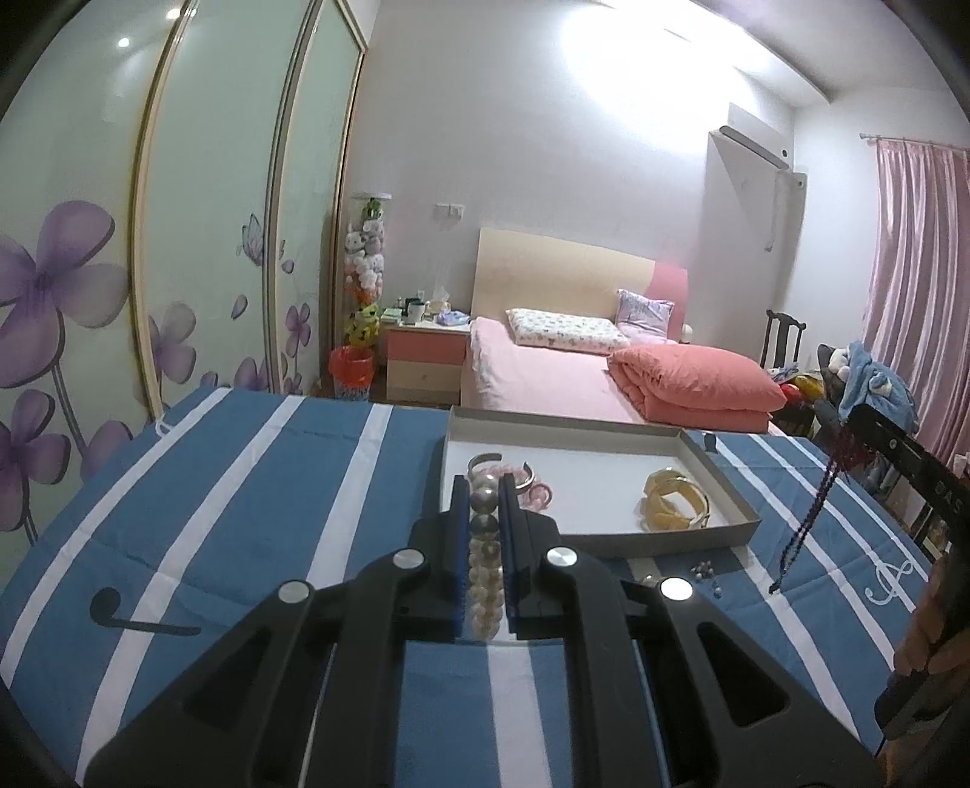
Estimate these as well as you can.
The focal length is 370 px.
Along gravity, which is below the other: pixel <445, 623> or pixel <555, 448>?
pixel <555, 448>

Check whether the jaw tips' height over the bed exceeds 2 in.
yes

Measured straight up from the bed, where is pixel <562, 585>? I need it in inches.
6.7 in

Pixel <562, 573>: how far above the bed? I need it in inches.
6.8 in

